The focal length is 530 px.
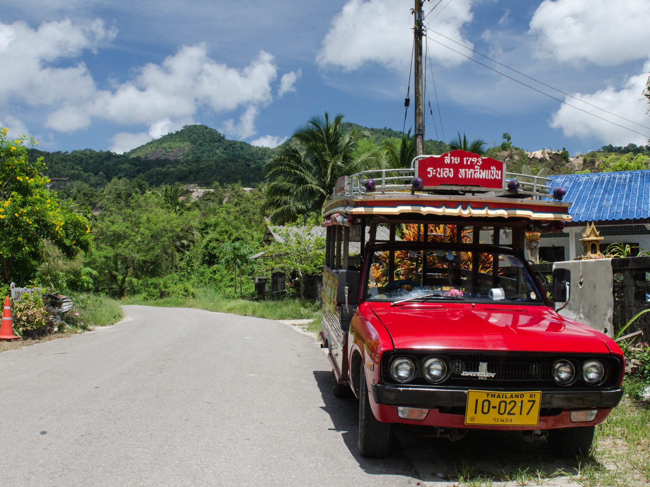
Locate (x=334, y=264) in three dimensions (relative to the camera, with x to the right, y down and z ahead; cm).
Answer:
(14, 31, 786)

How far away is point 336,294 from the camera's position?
5313 millimetres

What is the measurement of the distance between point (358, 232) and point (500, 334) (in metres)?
3.24

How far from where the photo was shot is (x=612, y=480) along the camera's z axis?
156 inches

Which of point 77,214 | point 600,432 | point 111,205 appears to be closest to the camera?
point 600,432

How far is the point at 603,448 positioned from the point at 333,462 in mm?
2423

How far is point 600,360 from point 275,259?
21352 mm

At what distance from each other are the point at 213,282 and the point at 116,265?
8.52 m

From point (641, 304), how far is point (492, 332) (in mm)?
4121

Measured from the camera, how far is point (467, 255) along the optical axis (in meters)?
5.93

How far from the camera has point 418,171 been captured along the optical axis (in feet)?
18.7

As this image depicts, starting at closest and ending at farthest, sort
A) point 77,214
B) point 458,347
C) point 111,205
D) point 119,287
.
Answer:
point 458,347
point 77,214
point 119,287
point 111,205

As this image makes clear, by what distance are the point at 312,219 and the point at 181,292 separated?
829 inches

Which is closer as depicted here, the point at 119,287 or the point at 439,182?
the point at 439,182

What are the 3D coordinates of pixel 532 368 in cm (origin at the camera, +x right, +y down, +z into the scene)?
(158, 95, 407)

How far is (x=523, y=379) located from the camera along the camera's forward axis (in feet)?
13.3

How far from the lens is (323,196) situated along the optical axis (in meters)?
28.6

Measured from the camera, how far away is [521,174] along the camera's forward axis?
6.00 meters

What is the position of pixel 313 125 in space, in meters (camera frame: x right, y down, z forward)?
(-0.60, -6.25, 28.09)

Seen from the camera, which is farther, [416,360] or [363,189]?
[363,189]

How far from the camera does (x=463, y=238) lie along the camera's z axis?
9.74 meters

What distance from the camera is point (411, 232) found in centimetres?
1206

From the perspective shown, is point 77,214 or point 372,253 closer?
point 372,253
